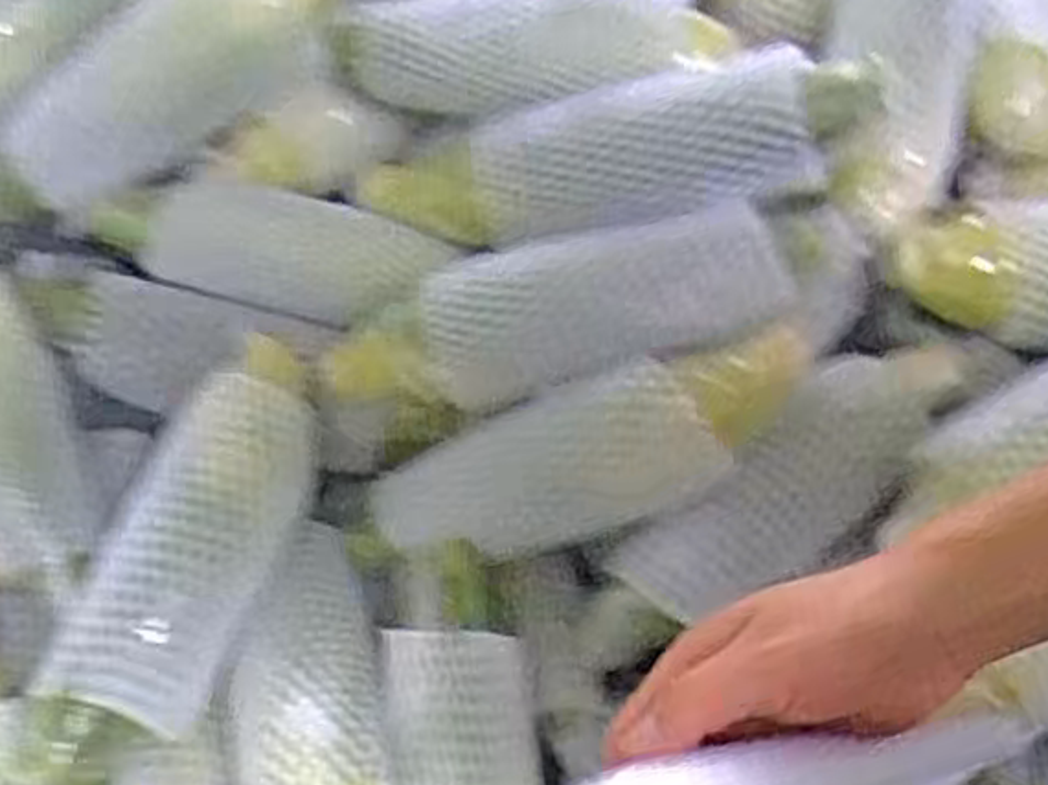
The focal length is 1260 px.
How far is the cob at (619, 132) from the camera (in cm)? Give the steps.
Opposite edges: (359, 198), (883, 86)
Real size ≈ 27.4 cm
Apparent size = √((883 - 359)² + (198 - 86)²) = 536 px
Depth = focal length · real size / apparent size = 1260 · 27.4 / 536 = 64.4 cm
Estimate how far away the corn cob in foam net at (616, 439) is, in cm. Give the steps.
Opposite edges: (373, 528), (812, 356)
Real size ≈ 23.3 cm
Apparent size = √((812 - 373)² + (528 - 356)²) = 471 px
Depth = focal length · real size / apparent size = 1260 · 23.3 / 471 = 62.3 cm
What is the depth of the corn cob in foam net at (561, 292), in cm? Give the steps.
Opposite edges: (324, 380), (786, 244)
Real size ≈ 24.3 cm
Apparent size = √((786 - 324)² + (380 - 244)²) = 482 px
Depth = focal length · real size / apparent size = 1260 · 24.3 / 482 = 63.5 cm
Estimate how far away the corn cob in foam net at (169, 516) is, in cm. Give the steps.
Opposite edges: (288, 348), (99, 711)
Real size ≈ 19.8 cm
Apparent size = √((288 - 99)² + (711 - 348)²) = 409 px
Depth = focal length · real size / apparent size = 1260 · 19.8 / 409 = 61.0 cm
